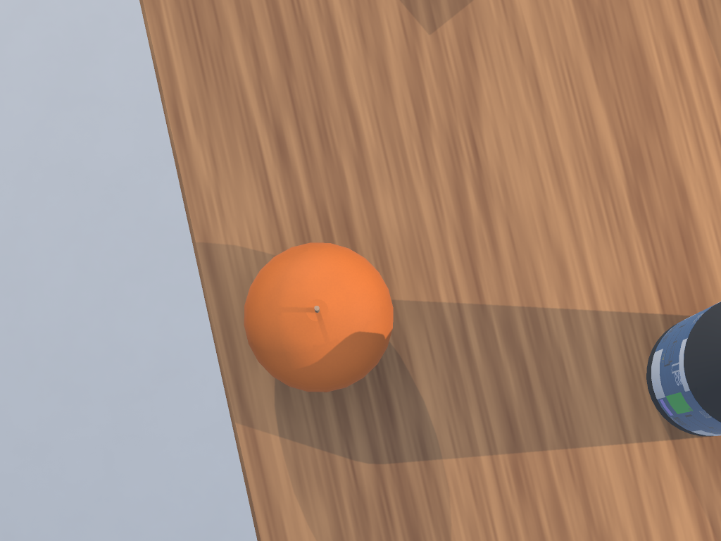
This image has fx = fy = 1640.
Query: How much farther off is point (x=211, y=346) than point (x=360, y=284)?
Result: 1.002 m
Query: When you look at this picture and think about how far things are from the camera, which would you say is nearer, point (x=167, y=429) or point (x=715, y=15)?
Result: point (x=715, y=15)
Query: Camera-to-point (x=418, y=37) range?
Result: 0.906 m
